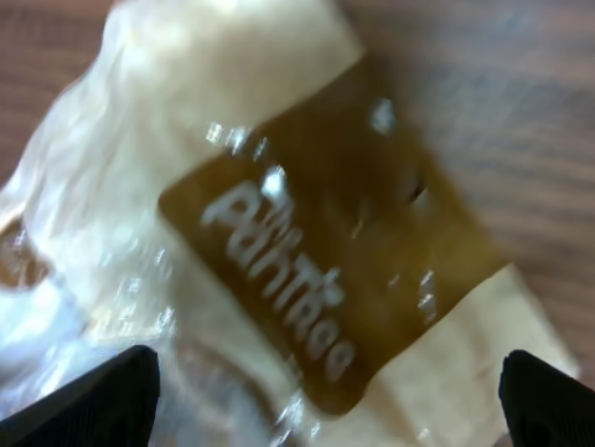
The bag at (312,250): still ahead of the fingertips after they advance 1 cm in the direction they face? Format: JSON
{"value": true}
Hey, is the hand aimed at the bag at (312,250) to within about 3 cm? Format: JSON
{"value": true}
